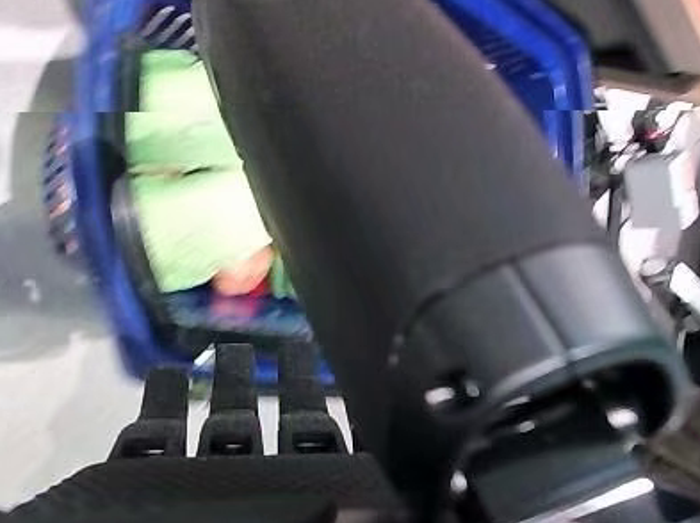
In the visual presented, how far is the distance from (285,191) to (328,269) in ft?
0.045

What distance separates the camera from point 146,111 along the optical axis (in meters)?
0.419

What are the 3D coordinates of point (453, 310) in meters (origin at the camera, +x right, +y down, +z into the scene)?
(0.011, 0.005, 0.057)

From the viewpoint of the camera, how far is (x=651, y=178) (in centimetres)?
129.6

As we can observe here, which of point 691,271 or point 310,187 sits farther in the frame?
point 691,271

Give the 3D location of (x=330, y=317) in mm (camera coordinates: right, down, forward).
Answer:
(-2, 7, 66)

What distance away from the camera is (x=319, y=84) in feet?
0.239

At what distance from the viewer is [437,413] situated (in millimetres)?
57

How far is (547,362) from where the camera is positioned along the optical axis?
5.5cm

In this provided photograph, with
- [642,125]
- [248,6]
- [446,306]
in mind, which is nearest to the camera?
[446,306]

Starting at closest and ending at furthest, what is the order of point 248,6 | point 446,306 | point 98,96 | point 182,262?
point 446,306 < point 248,6 < point 98,96 < point 182,262

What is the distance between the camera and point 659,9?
0.499 m

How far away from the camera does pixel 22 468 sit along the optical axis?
19.80 inches

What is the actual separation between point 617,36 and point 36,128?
0.569 metres

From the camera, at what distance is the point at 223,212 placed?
0.467 meters

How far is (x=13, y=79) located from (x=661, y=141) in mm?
1258

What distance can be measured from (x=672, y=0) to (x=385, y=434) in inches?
21.14

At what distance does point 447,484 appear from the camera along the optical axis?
0.061 m

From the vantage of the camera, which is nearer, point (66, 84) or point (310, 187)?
point (310, 187)

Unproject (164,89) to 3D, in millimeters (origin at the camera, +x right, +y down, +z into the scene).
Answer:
(-145, -135, 422)

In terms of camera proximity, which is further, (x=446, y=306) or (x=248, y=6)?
(x=248, y=6)

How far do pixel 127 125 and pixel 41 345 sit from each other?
0.362 meters
